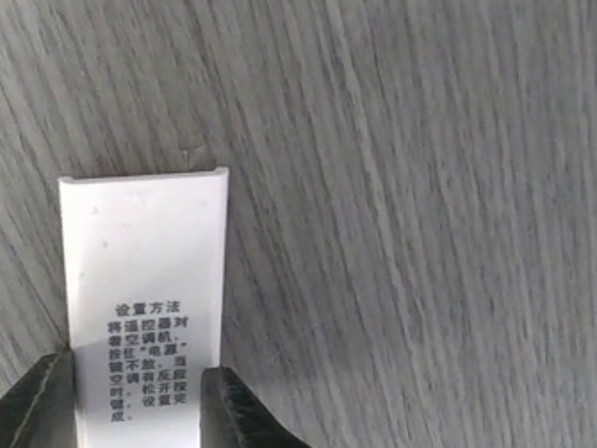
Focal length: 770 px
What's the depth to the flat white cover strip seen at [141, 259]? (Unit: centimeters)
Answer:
13.6 centimetres
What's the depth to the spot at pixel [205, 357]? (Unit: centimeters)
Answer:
14.8 centimetres
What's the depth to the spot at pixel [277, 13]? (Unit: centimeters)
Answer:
12.7 centimetres
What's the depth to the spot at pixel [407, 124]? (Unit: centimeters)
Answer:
14.0 centimetres
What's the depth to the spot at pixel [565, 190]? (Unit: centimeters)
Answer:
15.1 centimetres
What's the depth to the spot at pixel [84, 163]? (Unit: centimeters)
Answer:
13.0 centimetres
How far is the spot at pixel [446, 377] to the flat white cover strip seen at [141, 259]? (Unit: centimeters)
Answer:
6.9 centimetres
